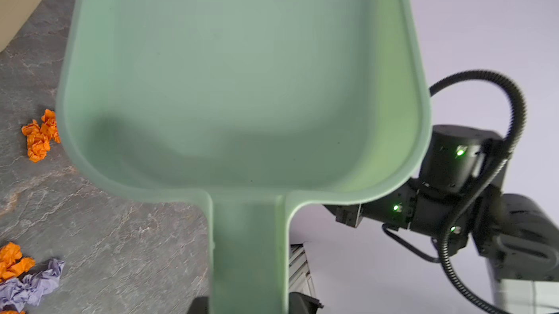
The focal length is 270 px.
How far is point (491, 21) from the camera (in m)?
0.559
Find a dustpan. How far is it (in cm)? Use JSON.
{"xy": [244, 95], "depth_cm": 12.8}
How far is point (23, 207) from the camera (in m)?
0.307
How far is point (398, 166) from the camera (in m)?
0.100
